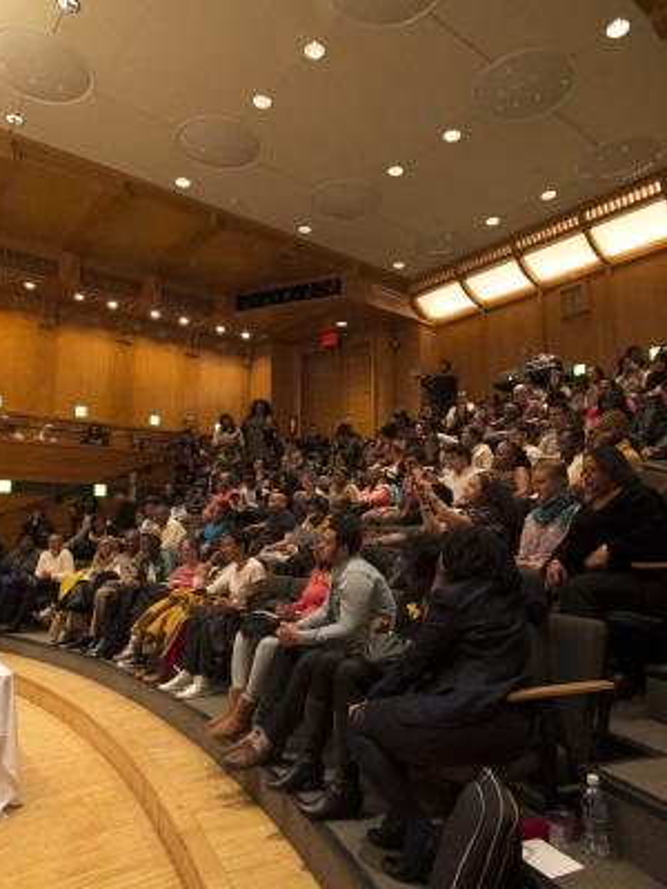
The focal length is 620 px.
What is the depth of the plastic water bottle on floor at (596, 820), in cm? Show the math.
Edge pixels: (594, 771), (598, 857)
True size ~ 23.2 cm
Apparent size = sqrt((598 - 594)**2 + (857 - 771)**2) = 86 px
Depth = focal length * true size / apparent size = 620 * 23.2 / 86 = 167.3 cm
